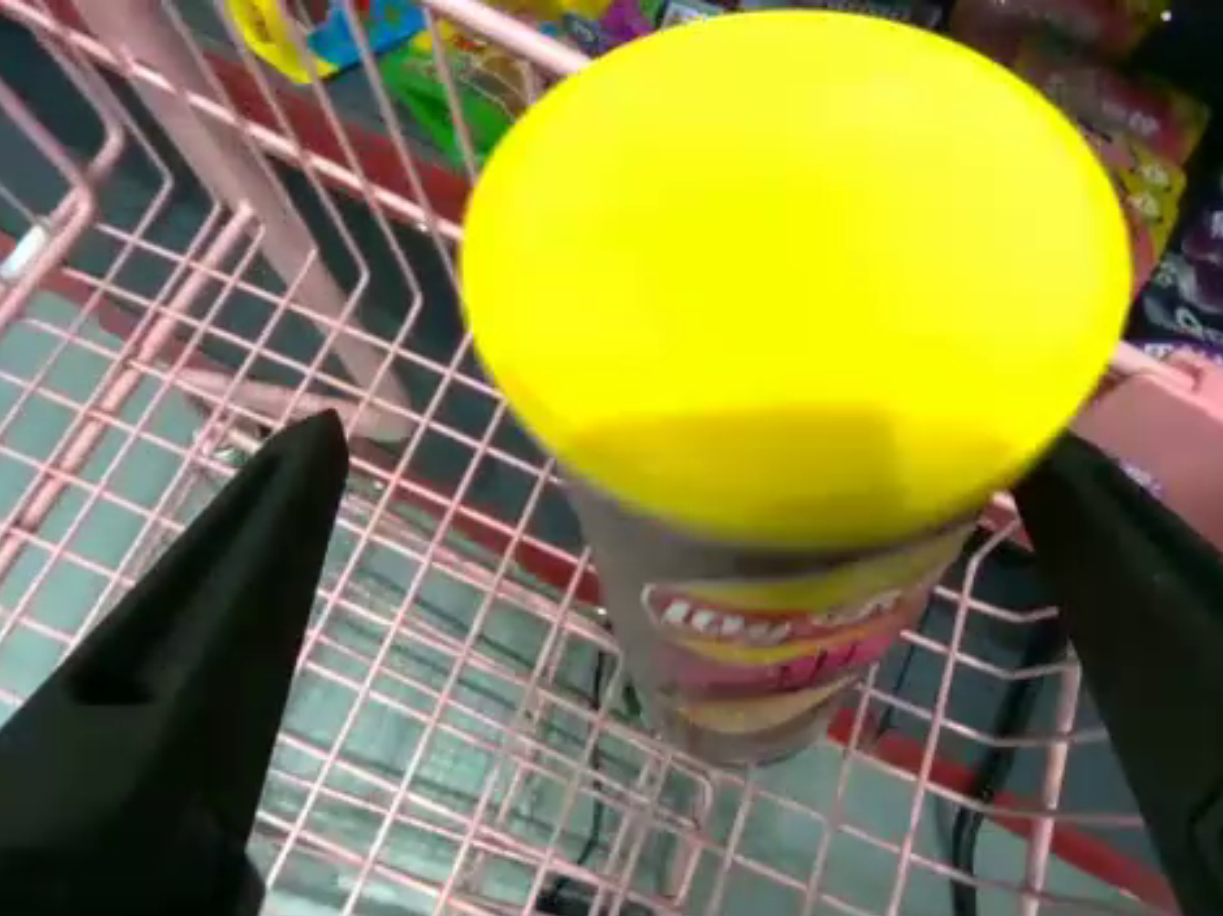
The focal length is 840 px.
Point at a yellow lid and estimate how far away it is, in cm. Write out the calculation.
Pixel: (797, 248)
Edge pixels: (461, 279), (1130, 279)
Apparent size = 1130 - 461 = 669 px
True size ~ 7.1 cm
Depth = focal length * true size / apparent size = 840 * 7.1 / 669 = 8.9 cm
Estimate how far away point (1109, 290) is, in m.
0.085
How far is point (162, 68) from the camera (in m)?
0.288
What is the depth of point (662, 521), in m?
0.083
